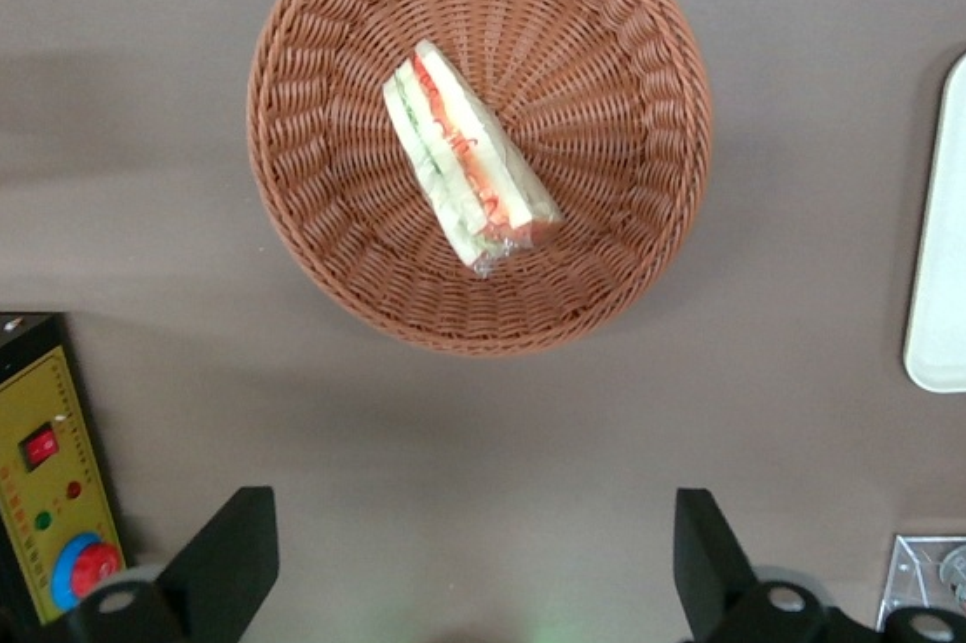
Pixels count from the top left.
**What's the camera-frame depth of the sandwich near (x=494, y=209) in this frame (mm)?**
Its depth is about 371 mm.

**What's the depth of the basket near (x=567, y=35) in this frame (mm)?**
Its depth is about 435 mm.

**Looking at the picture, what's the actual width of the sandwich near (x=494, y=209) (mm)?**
57 mm, roughly.

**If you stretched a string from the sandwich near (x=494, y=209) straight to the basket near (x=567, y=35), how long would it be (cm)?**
My estimate is 14.3 cm.

